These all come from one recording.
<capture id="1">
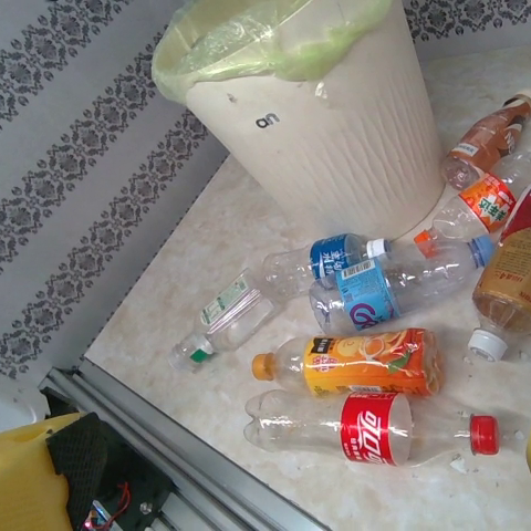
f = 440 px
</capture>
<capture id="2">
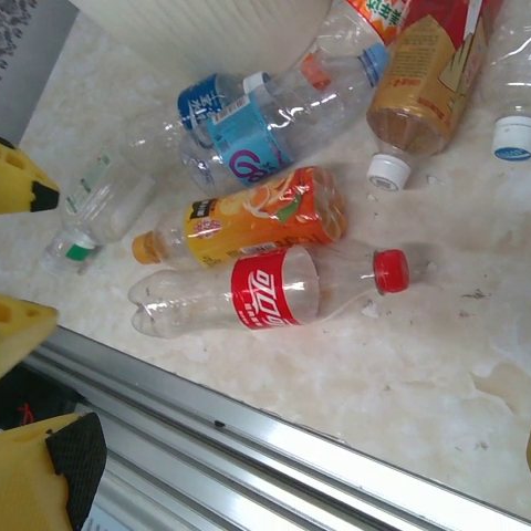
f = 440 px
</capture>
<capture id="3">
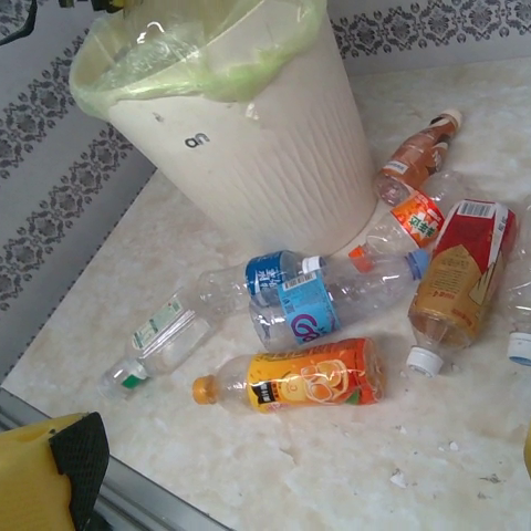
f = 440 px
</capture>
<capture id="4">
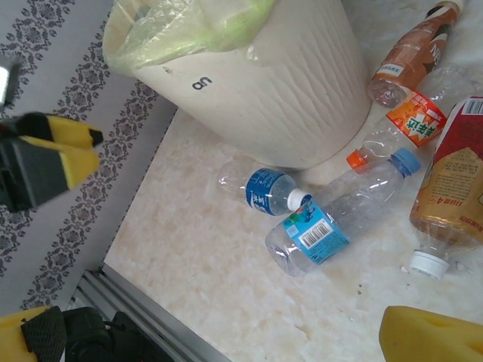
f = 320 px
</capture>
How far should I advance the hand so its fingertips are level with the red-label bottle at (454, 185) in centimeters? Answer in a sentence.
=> Along where the gripper points, the separation between its tips and the red-label bottle at (454, 185) is 20.4 cm.
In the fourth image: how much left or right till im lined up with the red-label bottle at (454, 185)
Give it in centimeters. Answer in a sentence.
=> Taken left-right from the claw, the red-label bottle at (454, 185) is located 21.8 cm to the right.
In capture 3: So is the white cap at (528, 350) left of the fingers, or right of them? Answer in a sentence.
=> To bring the tool in line with the white cap at (528, 350), nudge it right.
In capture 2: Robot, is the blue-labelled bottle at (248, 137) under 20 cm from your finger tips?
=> No
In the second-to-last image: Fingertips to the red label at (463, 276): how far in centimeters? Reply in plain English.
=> Distance from the fingertips to the red label at (463, 276): 33.7 cm.
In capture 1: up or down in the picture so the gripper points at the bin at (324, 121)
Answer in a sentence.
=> To face the bin at (324, 121) head-on, the arm should shift in its camera frame up.
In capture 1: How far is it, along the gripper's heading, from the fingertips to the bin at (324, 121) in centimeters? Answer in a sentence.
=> The remaining forward travel before the fingers are even with the bin at (324, 121) is 35.8 cm.
